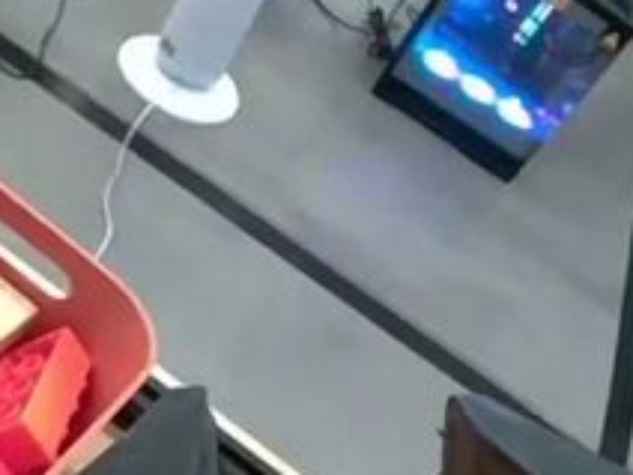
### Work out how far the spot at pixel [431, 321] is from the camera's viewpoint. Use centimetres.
228.5 centimetres

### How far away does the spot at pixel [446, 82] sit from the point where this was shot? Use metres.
2.936 metres

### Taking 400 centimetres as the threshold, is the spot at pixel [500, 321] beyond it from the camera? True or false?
false

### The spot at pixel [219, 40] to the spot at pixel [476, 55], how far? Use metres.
0.899 metres

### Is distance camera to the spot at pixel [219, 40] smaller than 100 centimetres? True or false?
false

